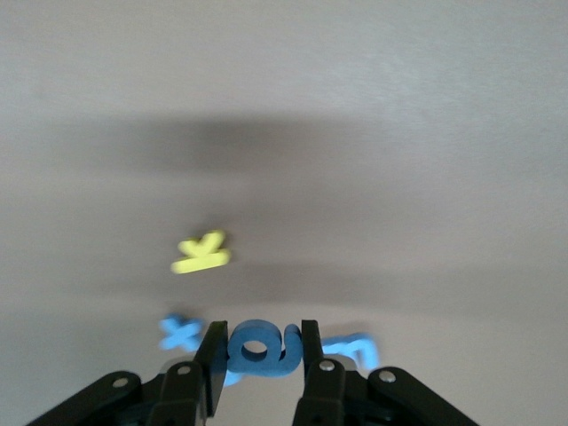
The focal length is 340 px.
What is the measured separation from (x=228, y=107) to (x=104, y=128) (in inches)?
3.00

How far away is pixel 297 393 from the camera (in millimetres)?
245

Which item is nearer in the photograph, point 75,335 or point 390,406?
point 390,406

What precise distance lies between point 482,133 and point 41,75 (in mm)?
252

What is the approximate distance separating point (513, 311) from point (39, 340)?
0.327 meters

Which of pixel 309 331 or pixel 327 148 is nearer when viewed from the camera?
pixel 309 331

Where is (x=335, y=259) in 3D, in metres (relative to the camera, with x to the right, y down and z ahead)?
(0.031, 0.028, 0.214)

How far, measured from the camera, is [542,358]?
22.3cm

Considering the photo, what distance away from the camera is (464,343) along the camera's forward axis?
0.736 feet

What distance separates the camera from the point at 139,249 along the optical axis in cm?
22.2

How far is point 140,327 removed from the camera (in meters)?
0.239

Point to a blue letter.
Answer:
(258, 349)

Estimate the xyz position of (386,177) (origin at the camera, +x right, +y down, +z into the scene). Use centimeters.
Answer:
(5.8, -2.2, 19.8)

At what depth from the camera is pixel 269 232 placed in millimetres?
213

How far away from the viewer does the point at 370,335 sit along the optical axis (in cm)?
22.7

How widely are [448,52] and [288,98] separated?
87 mm

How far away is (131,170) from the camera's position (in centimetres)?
20.8

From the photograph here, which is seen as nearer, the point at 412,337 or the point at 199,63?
the point at 199,63
